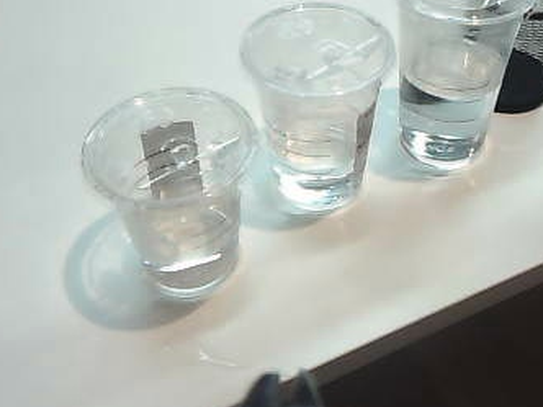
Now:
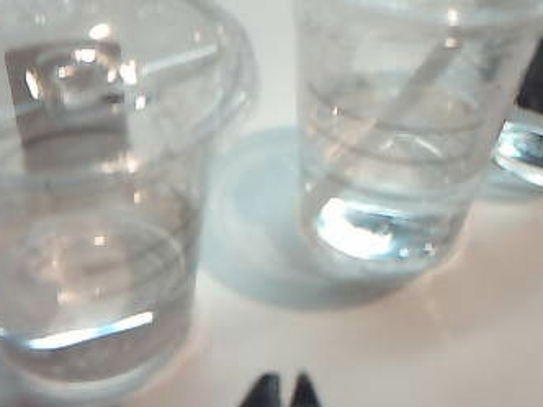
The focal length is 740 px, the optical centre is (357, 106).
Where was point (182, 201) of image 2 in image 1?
[231, 200]
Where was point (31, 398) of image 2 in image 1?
[165, 296]
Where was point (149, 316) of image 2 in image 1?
[219, 255]
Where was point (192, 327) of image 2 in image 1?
[239, 260]
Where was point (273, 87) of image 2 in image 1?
hidden
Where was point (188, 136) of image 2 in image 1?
[229, 176]
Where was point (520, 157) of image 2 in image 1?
[423, 154]
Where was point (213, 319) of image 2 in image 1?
[249, 255]
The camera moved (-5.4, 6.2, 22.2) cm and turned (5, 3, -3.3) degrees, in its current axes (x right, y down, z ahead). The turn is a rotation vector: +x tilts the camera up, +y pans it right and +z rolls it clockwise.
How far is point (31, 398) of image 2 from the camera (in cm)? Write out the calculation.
Same point in image 1: (165, 296)
Lens distortion: small
Corrected for the turn = (165, 296) rotated by (-5, -3, 3.3) degrees = (104, 357)
Shift in x = 104 − 31 = 73 px
Pixels from centre = 104 − 357 = -253 px
Depth = (focal length × move right − pixels from centre × move ahead) ÷ shift = (740 × (-5.4) − (-253) × 22.2) ÷ 73 = (-3996 − (-5616.6)) ÷ 73 = 1620.6 ÷ 73 = 22.2 cm
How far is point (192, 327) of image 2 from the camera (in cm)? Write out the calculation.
Same point in image 1: (239, 260)
Lens distortion: small
Corrected for the turn = (239, 260) rotated by (-5, -3, 3.3) degrees = (185, 322)
Shift in x = 185 − 192 = -7 px, too small to triangulate
Estimated depth ≈ 25.1 cm
